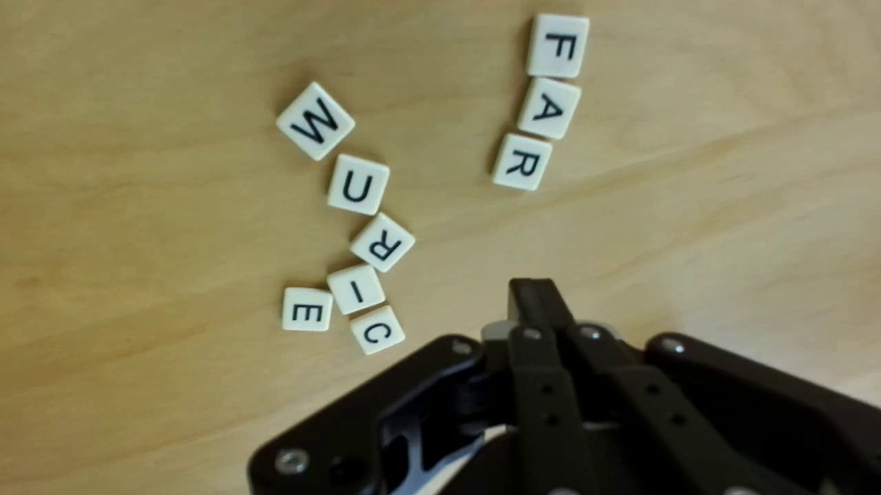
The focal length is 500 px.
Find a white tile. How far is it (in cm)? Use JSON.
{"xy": [313, 122], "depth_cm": 16.3}
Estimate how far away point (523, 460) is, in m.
0.077
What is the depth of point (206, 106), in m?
0.158
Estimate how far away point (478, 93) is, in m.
0.174
